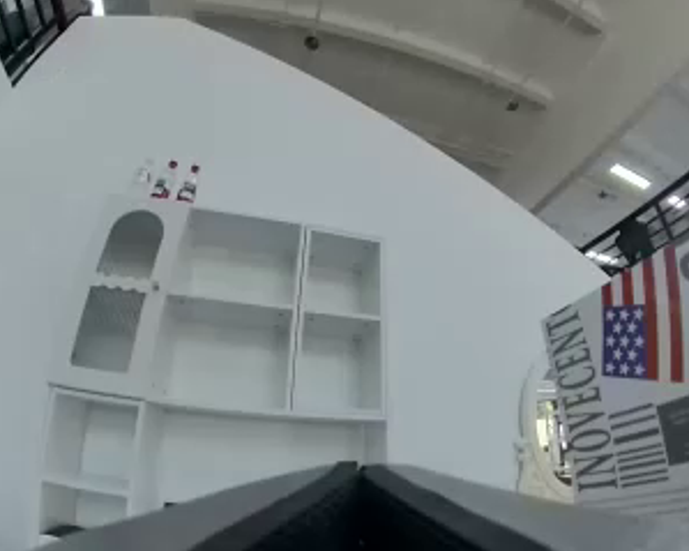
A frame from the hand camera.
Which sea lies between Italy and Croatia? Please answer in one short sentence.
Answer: The Adriatic Sea lies between Italy and Croatia.
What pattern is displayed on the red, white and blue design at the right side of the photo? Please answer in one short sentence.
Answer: It displays white stars on a blue field alongside red and white stripes.
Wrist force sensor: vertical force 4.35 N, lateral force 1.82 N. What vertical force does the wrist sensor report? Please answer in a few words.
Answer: 4.35 N
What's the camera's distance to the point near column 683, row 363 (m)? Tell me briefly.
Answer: Its depth is about 0.15 m.
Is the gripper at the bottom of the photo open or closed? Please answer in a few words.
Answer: It appears closed.
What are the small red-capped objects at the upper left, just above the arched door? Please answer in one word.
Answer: Bottles
